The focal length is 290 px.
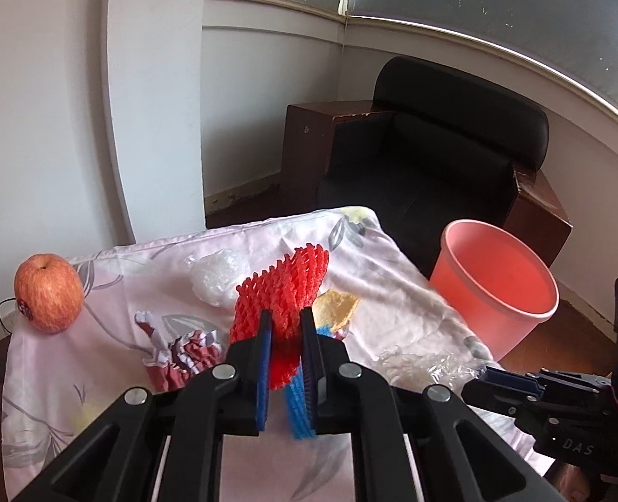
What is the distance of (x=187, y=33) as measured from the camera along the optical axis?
1.815 ft

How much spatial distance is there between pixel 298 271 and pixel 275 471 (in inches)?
6.17

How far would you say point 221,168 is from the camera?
3.970ft

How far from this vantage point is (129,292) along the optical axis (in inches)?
10.72

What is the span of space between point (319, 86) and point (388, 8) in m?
0.61

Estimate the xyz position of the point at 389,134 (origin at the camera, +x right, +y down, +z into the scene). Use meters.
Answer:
(0.346, -0.486, 1.115)

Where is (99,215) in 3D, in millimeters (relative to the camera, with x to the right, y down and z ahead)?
(-662, -112, 734)

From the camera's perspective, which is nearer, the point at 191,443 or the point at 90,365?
the point at 191,443

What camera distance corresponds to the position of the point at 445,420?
2.31 inches

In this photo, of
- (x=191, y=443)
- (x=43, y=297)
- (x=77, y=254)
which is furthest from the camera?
(x=77, y=254)

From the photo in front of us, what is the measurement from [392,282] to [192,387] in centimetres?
30.1

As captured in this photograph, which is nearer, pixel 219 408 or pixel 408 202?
pixel 219 408

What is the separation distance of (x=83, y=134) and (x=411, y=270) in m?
0.86

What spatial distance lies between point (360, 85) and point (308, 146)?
86.5 cm

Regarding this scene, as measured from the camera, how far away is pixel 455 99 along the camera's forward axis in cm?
96.2

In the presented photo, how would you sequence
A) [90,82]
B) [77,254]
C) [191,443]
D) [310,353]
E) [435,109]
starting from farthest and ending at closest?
[435,109], [77,254], [90,82], [310,353], [191,443]

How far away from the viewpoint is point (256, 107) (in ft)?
3.83

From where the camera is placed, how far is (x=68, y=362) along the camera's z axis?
0.19 metres

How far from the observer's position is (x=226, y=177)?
1262 millimetres

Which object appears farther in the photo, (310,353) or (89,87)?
(89,87)

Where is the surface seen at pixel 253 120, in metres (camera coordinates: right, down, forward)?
(-0.246, -0.595, 1.194)

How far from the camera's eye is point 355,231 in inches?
16.44

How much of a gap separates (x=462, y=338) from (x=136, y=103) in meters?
0.83
